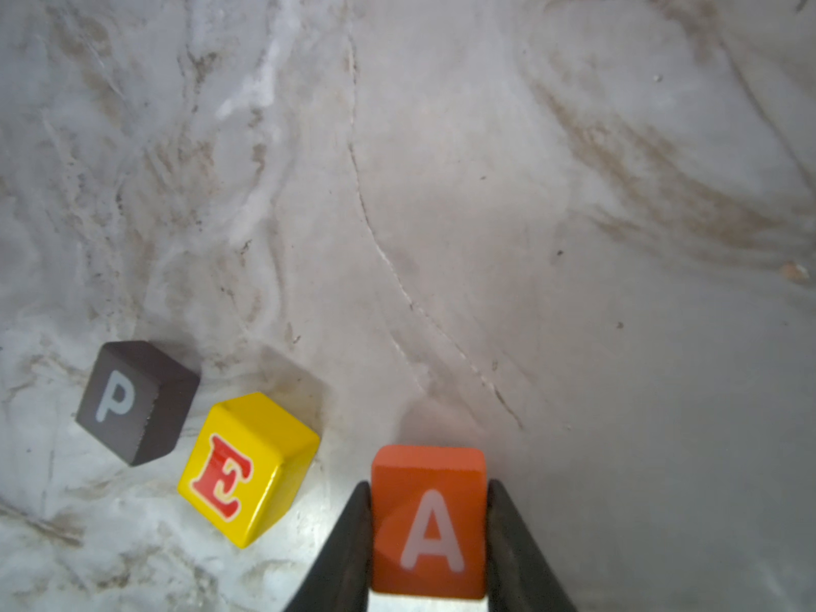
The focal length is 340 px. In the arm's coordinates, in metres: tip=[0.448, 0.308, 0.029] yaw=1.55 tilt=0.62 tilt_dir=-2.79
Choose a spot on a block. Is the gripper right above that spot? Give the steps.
Block: pixel (429, 521)
Going straight down, the gripper lands at: (431, 499)
Gap right in the picture ≈ 0.002 m
Gap up in the picture ≈ 0.000 m
Picture right, in the arm's axes = (cos(yaw), sin(yaw)) = (cos(1.55), sin(1.55)) = (0.021, 1.000)
Picture up, in the arm's axes = (-sin(yaw), cos(yaw)) = (-1.000, 0.021)
Move = gap right × picture right + gap up × picture up = 0.002 × (0.021, 1.000) + 0.000 × (-1.000, 0.021) = (0.000, 0.002) m
Goal = tip + move = (0.448, 0.308) + (0.000, 0.002) = (0.448, 0.310) m
Distance to move = √(0.000² + 0.002²) = 0.002 m
Lined up (within 0.02 m)? 0.002 < 0.02, so yes
